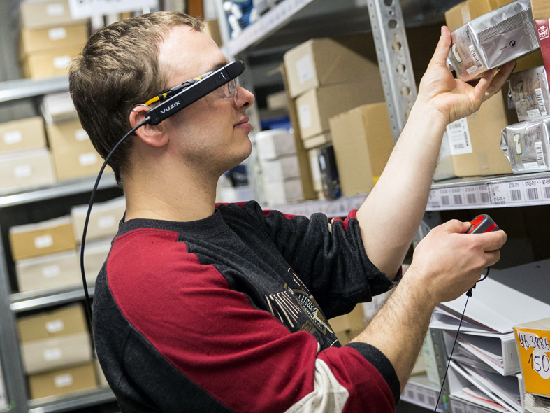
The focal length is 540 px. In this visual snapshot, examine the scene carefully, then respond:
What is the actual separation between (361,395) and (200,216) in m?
0.48

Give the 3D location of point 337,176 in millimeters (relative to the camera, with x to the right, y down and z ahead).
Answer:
(194, -95, 1692)

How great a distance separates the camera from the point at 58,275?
3030 mm

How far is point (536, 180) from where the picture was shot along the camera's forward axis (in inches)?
36.9

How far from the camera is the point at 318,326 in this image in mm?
1002

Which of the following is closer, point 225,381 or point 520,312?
point 225,381

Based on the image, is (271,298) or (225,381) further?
(271,298)

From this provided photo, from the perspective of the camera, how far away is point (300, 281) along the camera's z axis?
3.58 ft

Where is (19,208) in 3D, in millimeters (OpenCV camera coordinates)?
(-1626, 11, 3442)

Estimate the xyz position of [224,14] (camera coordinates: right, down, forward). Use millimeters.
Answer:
(-195, -745, 2105)

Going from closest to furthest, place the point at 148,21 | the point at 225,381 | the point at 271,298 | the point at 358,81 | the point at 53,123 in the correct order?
the point at 225,381 → the point at 271,298 → the point at 148,21 → the point at 358,81 → the point at 53,123

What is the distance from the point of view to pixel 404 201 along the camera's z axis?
109cm

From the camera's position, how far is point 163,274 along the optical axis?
0.84m

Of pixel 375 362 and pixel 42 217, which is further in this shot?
pixel 42 217

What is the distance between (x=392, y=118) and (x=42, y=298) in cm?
245

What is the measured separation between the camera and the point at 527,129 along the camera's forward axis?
969 mm

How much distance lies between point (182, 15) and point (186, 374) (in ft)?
2.51

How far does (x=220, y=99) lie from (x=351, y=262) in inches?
17.4

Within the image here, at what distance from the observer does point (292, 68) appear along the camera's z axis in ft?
6.07

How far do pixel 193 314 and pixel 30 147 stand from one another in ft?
8.50

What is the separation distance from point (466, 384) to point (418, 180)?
20.4 inches

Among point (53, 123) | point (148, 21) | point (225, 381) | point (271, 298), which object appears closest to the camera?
point (225, 381)

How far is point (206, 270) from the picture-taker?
34.1 inches
